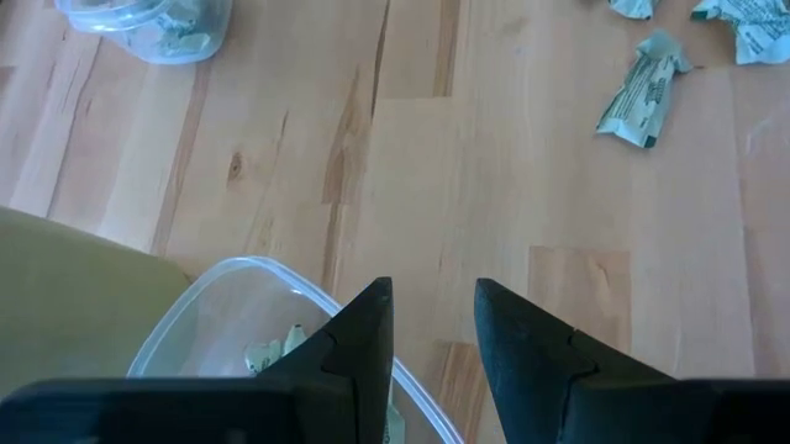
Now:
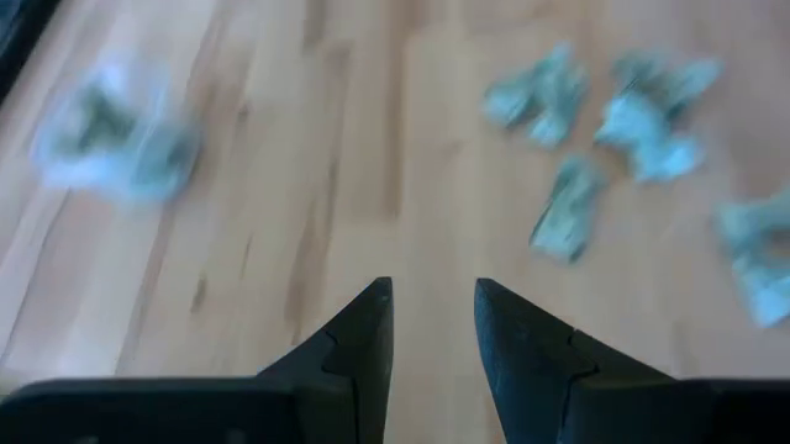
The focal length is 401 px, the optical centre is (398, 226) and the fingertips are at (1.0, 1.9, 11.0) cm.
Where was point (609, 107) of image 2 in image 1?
out of view
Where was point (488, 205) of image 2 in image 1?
[553, 87]
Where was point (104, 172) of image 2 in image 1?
[130, 29]
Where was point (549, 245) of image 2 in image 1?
[619, 133]
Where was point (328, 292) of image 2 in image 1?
[369, 178]
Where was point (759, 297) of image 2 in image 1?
out of view
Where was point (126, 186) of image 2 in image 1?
[156, 48]
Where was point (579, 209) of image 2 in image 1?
[660, 91]
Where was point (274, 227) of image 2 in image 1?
[313, 102]
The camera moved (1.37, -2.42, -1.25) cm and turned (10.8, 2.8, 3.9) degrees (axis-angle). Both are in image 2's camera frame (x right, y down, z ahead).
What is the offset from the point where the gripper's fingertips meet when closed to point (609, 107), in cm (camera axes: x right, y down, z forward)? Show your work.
In image 1: out of view, so can't triangulate
Estimated depth: about 23.0 cm
Right of the camera = (x - centre x) * depth / focal length = (609 - 398) * 23.0 / 401 = 12.1 cm
Down from the camera = (y - centre y) * depth / focal length = (107 - 226) * 23.0 / 401 = -6.8 cm
From the fingertips = (right, down, depth) - fingertips = (12.1, -6.8, 23.0) - (1.0, 1.9, 11.0) = (11.1, -8.7, 12.0) cm
Would the fingertips close on that exact spot? no
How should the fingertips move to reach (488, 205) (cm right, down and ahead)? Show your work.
In image 1: (553, 87)
Lens distortion: small
Without the rotation = (553, 87) rotated by (-10.8, -2.8, -3.9) degrees = (518, 160)
Parallax in y = 160 - 205 = -45 px
Pixels from centre = 160 - 226 = -66 px
Depth = (focal length * move down - pixels from centre * move ahead) / parallax = (401 * (-2.42) - (-66) * (-1.25)) / (-45) = (-970.42 - 82.5) / (-45) = -1052.92 / (-45) = 23.4 cm
Right of the camera = (x - centre x) * depth / focal length = (488 - 398) * 23.4 / 401 = 5.3 cm
Down from the camera = (y - centre y) * depth / focal length = (205 - 226) * 23.4 / 401 = -1.2 cm
From the fingertips = (right, down, depth) - fingertips = (5.3, -1.2, 23.4) - (1.0, 1.9, 11.0) = (4.3, -3.1, 12.4) cm
Would the fingertips close on that exact spot? no
